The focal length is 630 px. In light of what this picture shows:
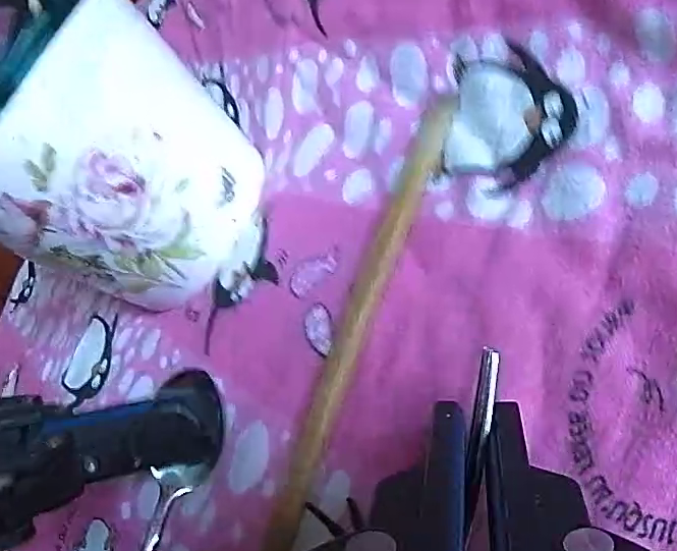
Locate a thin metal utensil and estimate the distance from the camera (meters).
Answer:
(483, 406), 0.118 meters

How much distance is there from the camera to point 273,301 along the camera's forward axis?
0.697 feet

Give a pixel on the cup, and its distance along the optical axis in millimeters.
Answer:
(109, 172), 212 millimeters

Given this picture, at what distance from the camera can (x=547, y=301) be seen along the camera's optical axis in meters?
0.14

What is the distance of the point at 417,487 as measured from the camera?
0.09 meters

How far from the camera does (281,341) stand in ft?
0.66

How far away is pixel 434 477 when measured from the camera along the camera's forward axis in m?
0.10

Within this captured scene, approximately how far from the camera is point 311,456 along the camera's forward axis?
16.6 cm

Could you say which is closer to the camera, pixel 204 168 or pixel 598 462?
pixel 598 462

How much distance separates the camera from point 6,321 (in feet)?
1.42

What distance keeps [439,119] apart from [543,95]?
3.9 cm

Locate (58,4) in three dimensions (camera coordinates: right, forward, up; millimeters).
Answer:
(-99, 186, 89)

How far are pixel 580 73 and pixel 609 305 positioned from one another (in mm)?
72

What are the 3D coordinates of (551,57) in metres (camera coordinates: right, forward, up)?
(0.061, 0.170, 0.065)

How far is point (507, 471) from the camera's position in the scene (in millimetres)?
95

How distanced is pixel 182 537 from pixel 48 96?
14.7cm

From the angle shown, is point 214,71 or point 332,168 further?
point 214,71

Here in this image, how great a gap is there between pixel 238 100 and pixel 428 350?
0.655 ft

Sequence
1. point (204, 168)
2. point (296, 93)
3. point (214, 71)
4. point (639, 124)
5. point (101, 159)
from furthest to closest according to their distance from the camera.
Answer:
point (214, 71) > point (296, 93) > point (204, 168) > point (101, 159) > point (639, 124)
